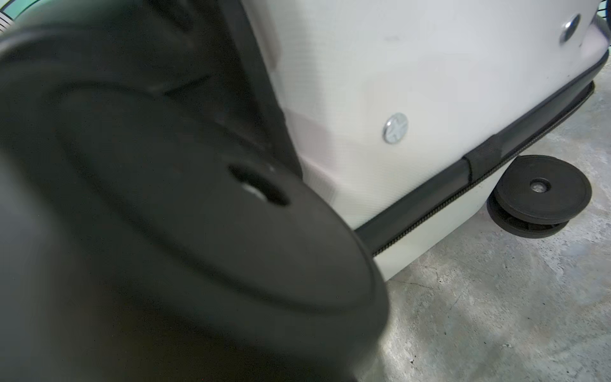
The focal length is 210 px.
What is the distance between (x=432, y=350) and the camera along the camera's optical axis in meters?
0.167

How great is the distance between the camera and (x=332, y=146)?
0.079 meters

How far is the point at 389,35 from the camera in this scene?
0.068 m

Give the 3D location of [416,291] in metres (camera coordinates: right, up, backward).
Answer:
(0.096, -0.086, -0.194)

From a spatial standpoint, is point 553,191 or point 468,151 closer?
point 468,151

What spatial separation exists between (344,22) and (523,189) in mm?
253

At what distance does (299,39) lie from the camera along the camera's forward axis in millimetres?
60

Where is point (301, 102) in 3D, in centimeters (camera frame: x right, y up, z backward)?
(-0.3, 2.7, -7.1)

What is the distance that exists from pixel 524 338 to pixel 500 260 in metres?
0.057

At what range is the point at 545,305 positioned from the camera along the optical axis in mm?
169

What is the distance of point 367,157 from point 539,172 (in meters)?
0.245

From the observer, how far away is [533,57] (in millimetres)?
116

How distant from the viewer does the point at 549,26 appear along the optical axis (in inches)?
4.12

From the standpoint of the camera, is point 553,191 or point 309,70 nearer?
point 309,70

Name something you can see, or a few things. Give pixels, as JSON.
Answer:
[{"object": "zippers", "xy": [431, 213]}, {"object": "wheel", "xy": [198, 215]}]

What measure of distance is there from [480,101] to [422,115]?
4.6 centimetres

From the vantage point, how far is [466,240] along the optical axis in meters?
0.211

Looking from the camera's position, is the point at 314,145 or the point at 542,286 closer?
the point at 314,145
